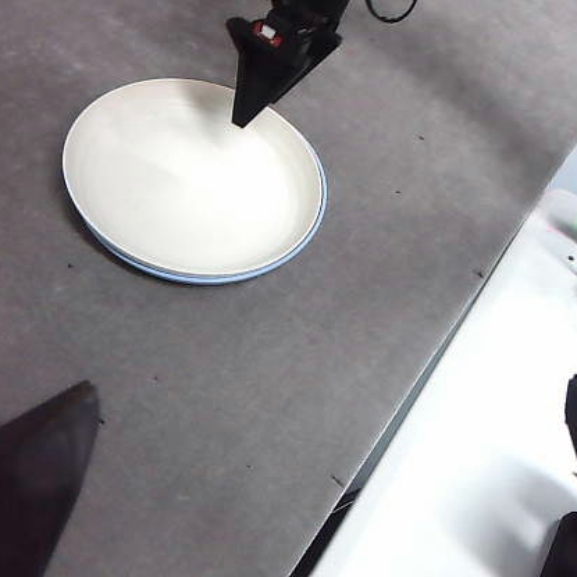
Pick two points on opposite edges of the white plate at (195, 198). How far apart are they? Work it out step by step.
Physical span: about 21.3 cm
Edge pixels: (73, 123), (307, 239)
Span in the image = sqrt((307 - 73)^2 + (239 - 123)^2) = 261 px
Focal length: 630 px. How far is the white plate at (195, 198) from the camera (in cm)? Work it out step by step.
Depth = focal length * physical span / span in the image = 630 * 21.3 / 261 = 51.4 cm
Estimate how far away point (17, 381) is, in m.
0.414
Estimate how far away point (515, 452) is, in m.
0.462
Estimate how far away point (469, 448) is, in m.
0.457
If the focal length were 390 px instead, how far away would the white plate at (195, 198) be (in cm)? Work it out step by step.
Depth = focal length * physical span / span in the image = 390 * 21.3 / 261 = 31.8 cm
